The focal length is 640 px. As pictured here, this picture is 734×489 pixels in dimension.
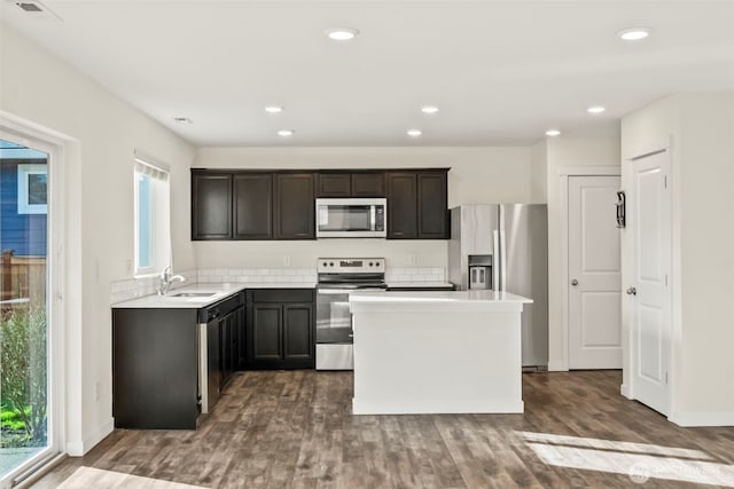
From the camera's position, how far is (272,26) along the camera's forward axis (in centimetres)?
318

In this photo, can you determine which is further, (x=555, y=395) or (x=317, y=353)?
(x=317, y=353)

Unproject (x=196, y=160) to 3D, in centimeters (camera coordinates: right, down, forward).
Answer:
(-190, -93, 715)

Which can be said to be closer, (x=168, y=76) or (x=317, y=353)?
(x=168, y=76)

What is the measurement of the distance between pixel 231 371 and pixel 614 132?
4302 millimetres

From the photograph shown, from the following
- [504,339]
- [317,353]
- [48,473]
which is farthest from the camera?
[317,353]

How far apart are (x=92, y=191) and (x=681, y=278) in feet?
13.5

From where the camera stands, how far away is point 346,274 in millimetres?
7098

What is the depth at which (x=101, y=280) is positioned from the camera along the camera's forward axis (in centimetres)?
431

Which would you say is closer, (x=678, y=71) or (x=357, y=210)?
(x=678, y=71)

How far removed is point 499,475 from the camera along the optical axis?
357 cm

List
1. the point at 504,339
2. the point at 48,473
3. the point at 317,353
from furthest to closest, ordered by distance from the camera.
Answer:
the point at 317,353 > the point at 504,339 > the point at 48,473

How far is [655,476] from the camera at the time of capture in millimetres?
3547

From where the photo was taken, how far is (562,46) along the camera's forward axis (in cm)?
351

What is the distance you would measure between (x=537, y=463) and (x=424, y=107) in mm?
2735

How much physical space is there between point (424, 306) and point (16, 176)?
283 centimetres

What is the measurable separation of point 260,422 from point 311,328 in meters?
2.00

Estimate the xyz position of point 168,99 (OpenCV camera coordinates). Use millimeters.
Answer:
(-1462, -1070, 4715)

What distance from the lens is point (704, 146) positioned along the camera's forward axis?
4664mm

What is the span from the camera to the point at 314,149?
7215mm

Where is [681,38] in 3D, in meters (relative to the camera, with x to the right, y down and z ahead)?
(1.67, -1.09, 3.40)

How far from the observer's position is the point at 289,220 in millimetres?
7004

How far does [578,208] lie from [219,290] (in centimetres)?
373
